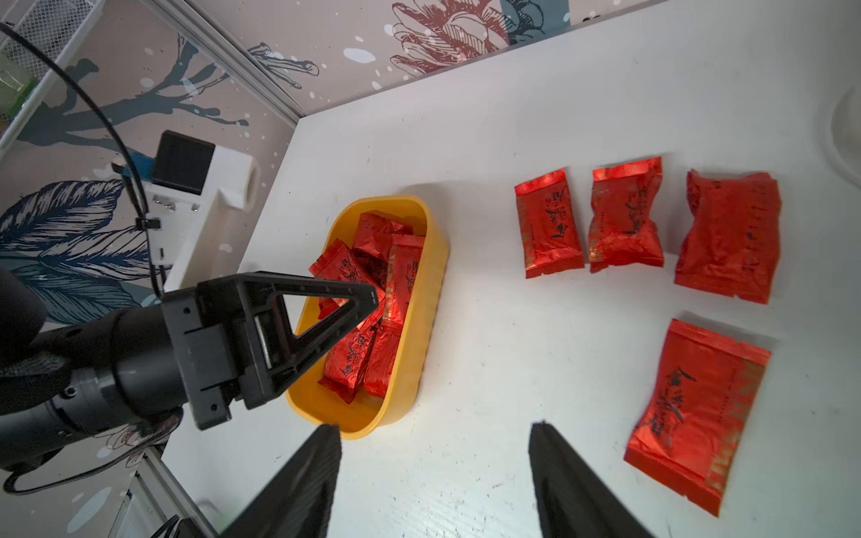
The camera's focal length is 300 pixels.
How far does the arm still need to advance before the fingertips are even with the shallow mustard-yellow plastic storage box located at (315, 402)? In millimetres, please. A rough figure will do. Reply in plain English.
Looking down the gripper's axis, the fingertips are behind the shallow mustard-yellow plastic storage box by 181mm.
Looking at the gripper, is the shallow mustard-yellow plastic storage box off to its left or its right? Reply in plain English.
The shallow mustard-yellow plastic storage box is positioned to the gripper's left.
